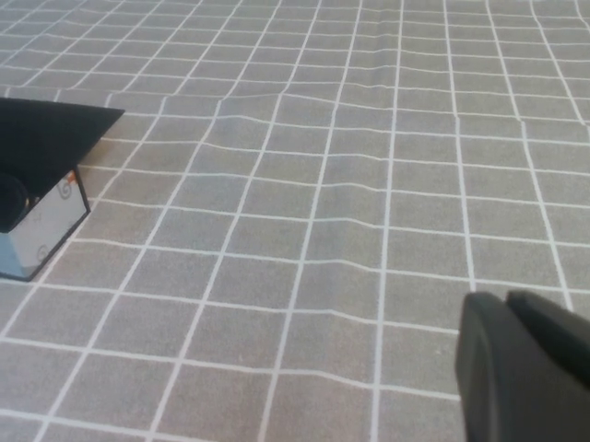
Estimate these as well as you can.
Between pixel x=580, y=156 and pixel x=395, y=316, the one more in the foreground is pixel x=395, y=316.
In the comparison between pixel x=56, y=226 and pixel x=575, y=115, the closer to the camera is pixel x=56, y=226.
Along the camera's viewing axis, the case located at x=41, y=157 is thirty-five centimetres out.
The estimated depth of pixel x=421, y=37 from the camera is sixty centimetres.
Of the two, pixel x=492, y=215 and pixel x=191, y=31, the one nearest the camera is pixel x=492, y=215.
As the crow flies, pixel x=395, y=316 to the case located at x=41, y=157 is twenty-four centimetres.
